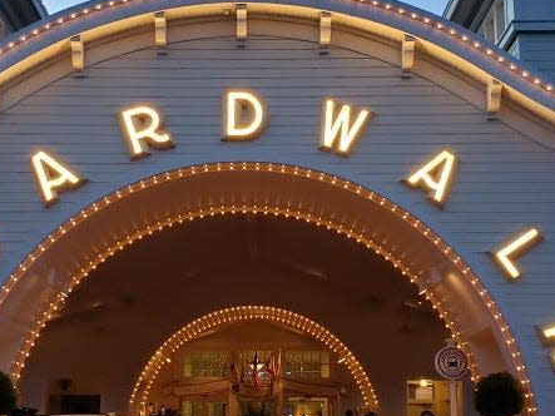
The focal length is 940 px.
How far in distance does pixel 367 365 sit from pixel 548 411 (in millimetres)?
12628

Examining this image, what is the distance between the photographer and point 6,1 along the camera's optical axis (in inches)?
848

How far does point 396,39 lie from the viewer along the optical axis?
46.5 feet

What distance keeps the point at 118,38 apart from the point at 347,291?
489 inches

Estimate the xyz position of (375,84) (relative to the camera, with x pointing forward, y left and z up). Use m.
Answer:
(14.16, -1.45, 1.84)

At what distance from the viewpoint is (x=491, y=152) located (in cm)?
1388

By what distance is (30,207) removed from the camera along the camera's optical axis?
13.6 meters

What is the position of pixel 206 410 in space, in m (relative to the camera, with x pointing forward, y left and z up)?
(31.03, 2.36, -6.68)

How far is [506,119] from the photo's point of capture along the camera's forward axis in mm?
13988

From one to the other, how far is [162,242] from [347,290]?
18.3ft

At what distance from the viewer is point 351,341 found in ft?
83.5

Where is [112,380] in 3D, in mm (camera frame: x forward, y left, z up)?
(25082, 4425, -4610)

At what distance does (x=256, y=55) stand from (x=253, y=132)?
1278 millimetres

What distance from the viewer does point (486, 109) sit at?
45.9 ft

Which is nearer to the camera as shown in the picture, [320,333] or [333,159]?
[333,159]

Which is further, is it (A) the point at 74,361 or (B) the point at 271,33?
(A) the point at 74,361

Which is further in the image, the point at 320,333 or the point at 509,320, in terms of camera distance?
the point at 320,333

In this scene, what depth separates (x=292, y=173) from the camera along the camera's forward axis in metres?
13.8

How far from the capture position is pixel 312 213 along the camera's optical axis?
15148 mm

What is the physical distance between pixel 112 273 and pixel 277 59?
1015 centimetres

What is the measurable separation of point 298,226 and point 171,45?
792 centimetres
